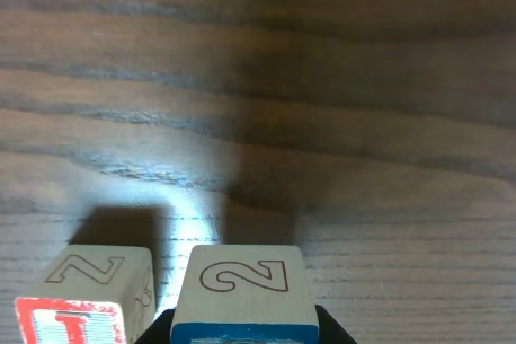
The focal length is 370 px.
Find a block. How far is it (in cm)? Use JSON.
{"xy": [245, 326], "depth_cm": 7.2}
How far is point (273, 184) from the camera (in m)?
0.11
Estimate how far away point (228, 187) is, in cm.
11.5
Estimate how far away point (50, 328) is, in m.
0.10
